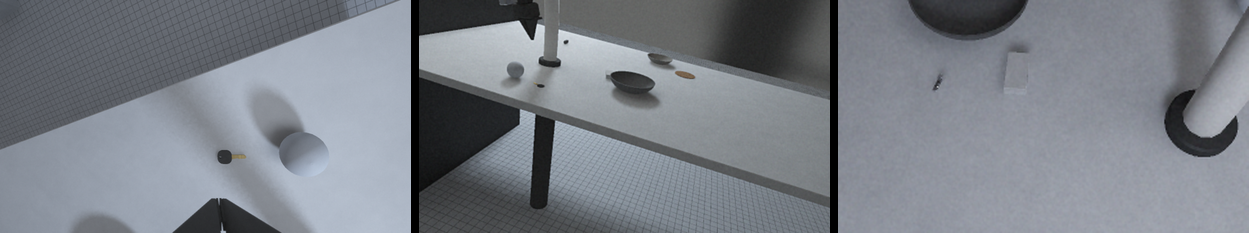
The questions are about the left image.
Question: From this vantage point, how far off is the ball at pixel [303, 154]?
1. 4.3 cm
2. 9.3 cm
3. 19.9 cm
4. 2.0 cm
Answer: 3

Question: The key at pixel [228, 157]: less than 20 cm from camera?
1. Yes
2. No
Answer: 2

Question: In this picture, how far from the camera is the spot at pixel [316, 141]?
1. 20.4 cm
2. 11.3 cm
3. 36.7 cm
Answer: 1

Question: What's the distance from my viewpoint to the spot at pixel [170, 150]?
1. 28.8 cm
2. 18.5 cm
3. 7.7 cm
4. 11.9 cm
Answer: 1

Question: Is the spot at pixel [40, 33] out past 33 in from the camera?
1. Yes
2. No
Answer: 1

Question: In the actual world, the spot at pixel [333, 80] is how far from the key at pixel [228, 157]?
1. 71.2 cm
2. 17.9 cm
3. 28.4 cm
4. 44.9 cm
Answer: 2

